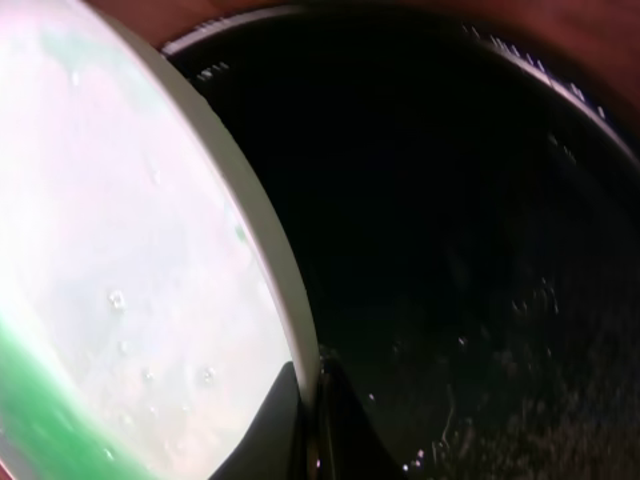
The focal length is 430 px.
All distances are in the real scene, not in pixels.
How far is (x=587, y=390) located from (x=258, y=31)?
22.5cm

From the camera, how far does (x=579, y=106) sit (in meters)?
0.181

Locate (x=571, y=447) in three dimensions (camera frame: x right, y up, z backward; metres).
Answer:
(0.106, -0.088, -0.185)

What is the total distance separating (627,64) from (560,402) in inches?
5.60

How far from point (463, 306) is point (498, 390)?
39mm

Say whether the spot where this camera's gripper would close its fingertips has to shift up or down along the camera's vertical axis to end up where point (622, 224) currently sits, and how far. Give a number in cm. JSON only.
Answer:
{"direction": "up", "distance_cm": 4.1}

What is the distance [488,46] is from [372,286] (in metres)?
0.119

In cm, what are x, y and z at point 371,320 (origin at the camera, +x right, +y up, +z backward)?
(2.4, -3.9, -21.0)

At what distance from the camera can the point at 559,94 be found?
183 millimetres

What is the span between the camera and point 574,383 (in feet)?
0.601

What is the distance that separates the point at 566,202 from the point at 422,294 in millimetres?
72

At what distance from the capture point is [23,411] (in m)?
0.147

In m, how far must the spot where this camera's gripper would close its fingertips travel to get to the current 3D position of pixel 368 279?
0.119

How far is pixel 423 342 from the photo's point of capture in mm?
203

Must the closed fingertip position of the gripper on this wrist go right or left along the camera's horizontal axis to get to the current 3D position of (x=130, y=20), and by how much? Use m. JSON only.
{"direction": "left", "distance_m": 0.110}

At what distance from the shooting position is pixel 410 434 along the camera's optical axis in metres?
0.205

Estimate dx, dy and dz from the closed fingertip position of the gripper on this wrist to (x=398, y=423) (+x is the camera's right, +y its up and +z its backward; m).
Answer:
(0.040, -0.053, -0.112)

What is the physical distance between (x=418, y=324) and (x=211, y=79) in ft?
0.541

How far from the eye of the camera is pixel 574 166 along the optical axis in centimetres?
18.1

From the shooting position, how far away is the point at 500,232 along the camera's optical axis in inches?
7.56

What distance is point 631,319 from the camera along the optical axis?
0.176 metres

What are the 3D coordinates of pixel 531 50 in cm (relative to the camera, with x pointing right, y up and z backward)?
(9.1, 8.2, -18.8)
